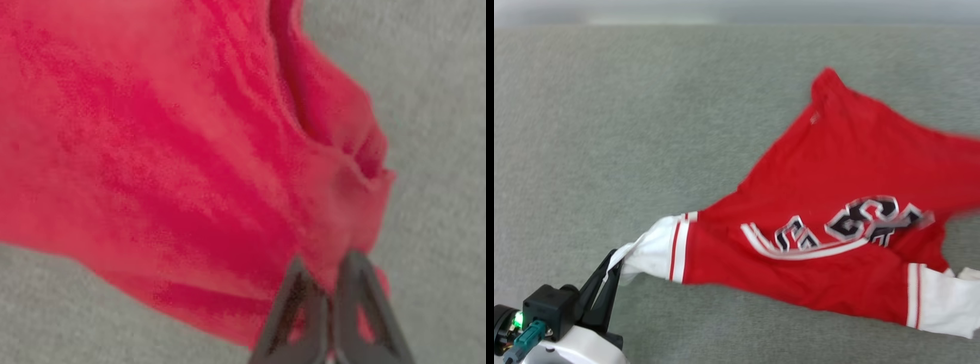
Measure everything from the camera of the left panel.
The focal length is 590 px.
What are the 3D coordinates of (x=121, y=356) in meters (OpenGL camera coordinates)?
(-0.038, -0.054, -0.185)

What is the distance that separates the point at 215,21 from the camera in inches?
6.47

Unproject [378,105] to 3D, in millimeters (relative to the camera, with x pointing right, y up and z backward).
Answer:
(44, 25, -188)

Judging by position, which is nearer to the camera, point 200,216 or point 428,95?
point 200,216

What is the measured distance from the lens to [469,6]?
7.55 inches

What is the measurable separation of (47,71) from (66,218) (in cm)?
4.1

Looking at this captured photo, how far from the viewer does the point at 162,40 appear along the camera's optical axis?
0.540 ft

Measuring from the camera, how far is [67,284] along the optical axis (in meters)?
0.18

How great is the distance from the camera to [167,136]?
0.16 meters

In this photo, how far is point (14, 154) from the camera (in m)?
0.17

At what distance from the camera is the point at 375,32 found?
7.48 inches

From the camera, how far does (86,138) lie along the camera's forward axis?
166mm

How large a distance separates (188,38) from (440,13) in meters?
0.09

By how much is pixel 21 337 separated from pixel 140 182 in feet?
0.22

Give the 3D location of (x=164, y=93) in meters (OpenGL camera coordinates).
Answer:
(-0.020, 0.023, -0.161)

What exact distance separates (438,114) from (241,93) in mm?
73

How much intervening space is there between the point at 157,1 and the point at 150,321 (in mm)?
94

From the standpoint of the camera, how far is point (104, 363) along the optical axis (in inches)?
7.28
